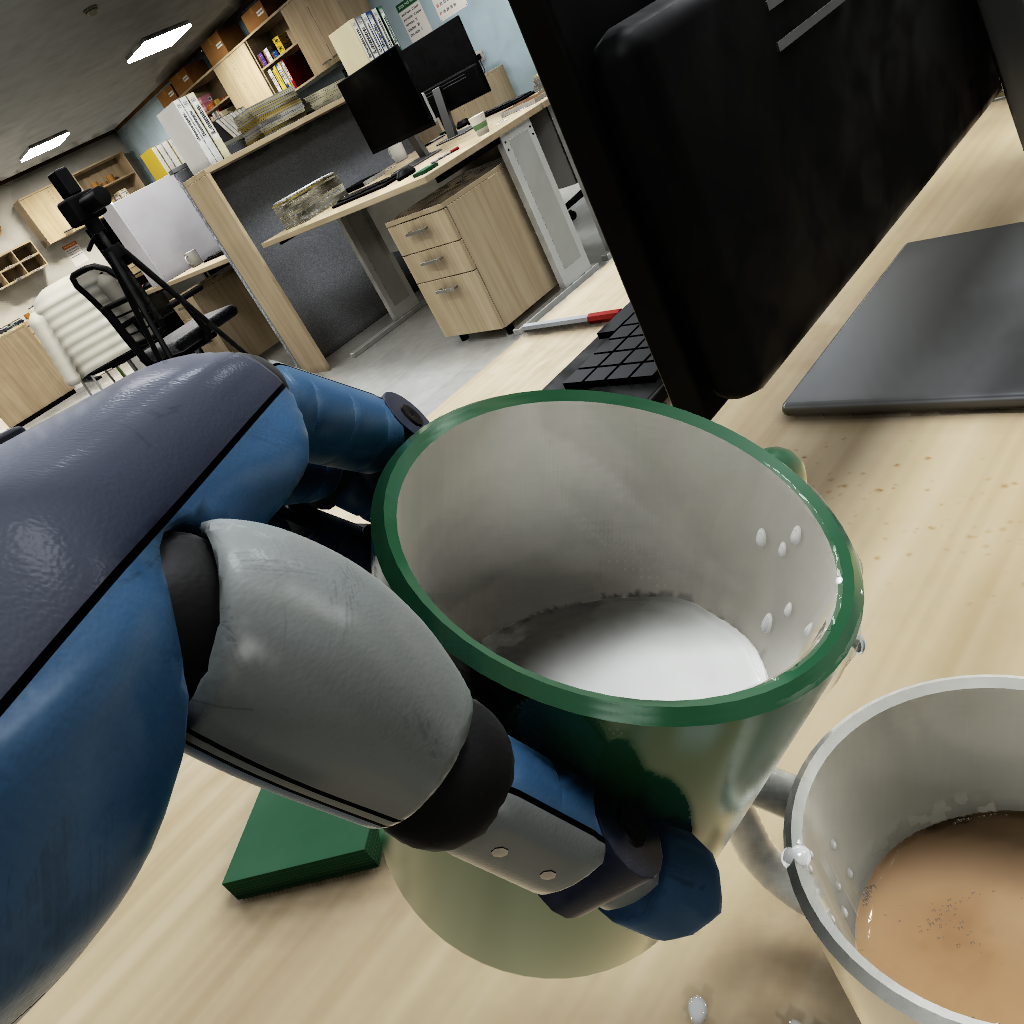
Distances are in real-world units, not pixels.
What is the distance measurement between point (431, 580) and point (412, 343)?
3996 millimetres

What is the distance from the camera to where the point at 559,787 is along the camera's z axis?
0.104 m

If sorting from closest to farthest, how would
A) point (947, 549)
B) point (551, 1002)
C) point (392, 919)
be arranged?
point (551, 1002) < point (392, 919) < point (947, 549)

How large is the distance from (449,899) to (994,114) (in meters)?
0.892

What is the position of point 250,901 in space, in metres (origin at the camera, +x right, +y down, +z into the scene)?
(-0.118, 0.176, 0.363)

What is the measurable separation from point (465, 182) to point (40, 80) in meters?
5.654

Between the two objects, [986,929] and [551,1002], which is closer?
[986,929]

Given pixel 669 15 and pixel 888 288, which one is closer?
pixel 669 15

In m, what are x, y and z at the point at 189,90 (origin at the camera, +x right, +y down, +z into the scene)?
(-3.657, -4.780, 9.119)

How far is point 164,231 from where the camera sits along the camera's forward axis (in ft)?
16.489

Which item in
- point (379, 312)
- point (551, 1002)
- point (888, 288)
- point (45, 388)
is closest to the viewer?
point (551, 1002)

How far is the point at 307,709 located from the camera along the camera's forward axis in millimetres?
79

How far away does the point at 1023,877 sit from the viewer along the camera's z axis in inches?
7.41

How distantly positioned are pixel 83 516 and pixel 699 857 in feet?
0.314

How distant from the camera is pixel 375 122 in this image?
12.046 feet

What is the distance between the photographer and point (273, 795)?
0.396 metres

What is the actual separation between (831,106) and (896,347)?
0.216 m

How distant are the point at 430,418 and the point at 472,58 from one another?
348.1 centimetres

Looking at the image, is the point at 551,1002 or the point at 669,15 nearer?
the point at 669,15

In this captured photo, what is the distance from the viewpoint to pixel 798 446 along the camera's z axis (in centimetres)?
46.0

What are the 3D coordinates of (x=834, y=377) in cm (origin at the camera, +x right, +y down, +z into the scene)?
(19.5, -8.1, 48.6)

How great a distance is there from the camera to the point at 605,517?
177mm

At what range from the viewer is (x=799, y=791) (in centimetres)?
18.0
